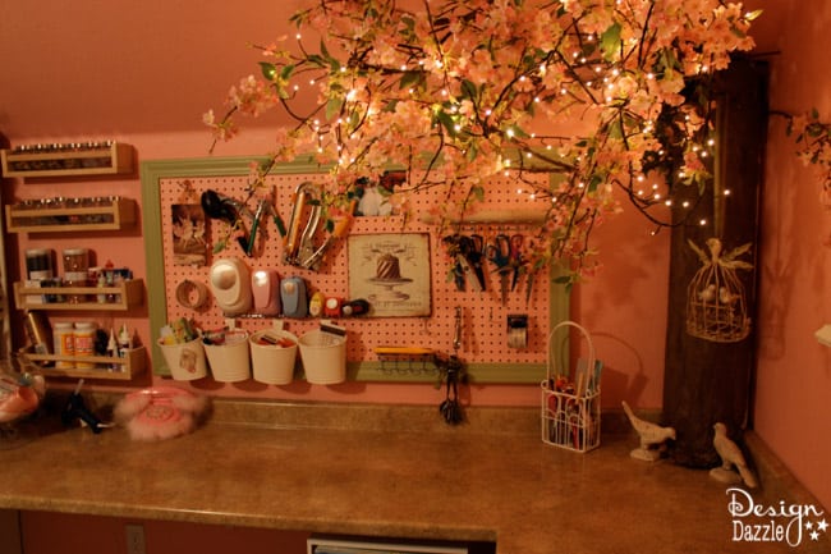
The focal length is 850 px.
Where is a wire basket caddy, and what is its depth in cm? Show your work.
Position in the image: (572, 398)
Edge pixels: (570, 321), (572, 449)
Size in the image = sqrt((572 - 570)^2 + (449 - 321)^2) = 128 px
True size: about 34.3 cm
Distance = focal length * true size / size in the image = 850 * 34.3 / 128 = 227.8 cm
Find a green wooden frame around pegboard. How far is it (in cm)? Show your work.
Position in the image: (298, 168)
Edge pixels: (145, 206), (543, 375)
Size in the image = sqrt((543 - 145)^2 + (375 - 206)^2) = 432 px
True size: about 125.9 cm
Distance = focal length * true size / size in the image = 850 * 125.9 / 432 = 247.7 cm
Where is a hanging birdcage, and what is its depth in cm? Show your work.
Position in the image: (717, 296)
Edge pixels: (717, 342), (719, 241)
Size in the image = sqrt((719 - 717)^2 + (342 - 241)^2) = 101 px
True size: about 24.5 cm
Distance = focal length * true size / size in the image = 850 * 24.5 / 101 = 206.2 cm
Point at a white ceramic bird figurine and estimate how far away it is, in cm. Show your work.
Position in the image: (731, 457)
Edge pixels: (714, 425), (749, 488)
Size in the image = sqrt((749 - 714)^2 + (488 - 425)^2) = 72 px
True size: about 17.6 cm
Distance = focal length * true size / size in the image = 850 * 17.6 / 72 = 207.8 cm
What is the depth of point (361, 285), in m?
2.459
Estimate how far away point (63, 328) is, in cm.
261.5
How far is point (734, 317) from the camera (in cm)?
207.0
